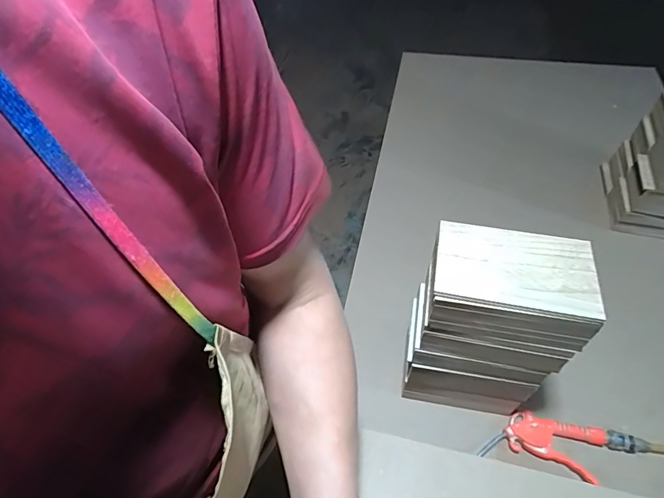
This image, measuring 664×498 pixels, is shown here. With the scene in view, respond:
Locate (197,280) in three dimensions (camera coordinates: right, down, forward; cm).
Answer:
(-7.3, 1.7, 22.0)

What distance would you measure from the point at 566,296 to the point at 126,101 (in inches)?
16.13

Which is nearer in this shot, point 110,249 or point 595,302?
point 110,249

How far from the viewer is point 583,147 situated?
3.702 ft

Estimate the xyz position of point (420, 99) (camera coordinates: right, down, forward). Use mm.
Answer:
(297, -500, 1354)

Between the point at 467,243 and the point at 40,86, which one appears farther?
the point at 467,243

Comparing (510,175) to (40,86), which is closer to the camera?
(40,86)

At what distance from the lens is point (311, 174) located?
0.293m

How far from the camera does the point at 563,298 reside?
0.399 metres

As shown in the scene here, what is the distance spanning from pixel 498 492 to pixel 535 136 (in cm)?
104.8

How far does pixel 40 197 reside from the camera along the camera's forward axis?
14.1cm

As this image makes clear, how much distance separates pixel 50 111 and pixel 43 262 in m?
0.054

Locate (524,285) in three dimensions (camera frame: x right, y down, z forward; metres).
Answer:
(0.196, 0.037, 0.412)

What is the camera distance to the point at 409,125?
1.393m

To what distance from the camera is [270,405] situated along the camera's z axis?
0.355m

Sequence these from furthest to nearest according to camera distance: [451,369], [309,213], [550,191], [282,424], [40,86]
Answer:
[550,191]
[451,369]
[282,424]
[309,213]
[40,86]

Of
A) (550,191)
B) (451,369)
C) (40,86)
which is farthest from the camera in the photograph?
(550,191)

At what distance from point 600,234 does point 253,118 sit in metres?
0.896

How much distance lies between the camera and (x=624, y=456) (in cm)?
57.8

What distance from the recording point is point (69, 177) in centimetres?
14.8

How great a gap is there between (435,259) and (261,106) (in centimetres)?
27.7

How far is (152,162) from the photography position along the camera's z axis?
0.568ft

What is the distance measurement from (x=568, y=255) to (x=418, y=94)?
105.6 centimetres
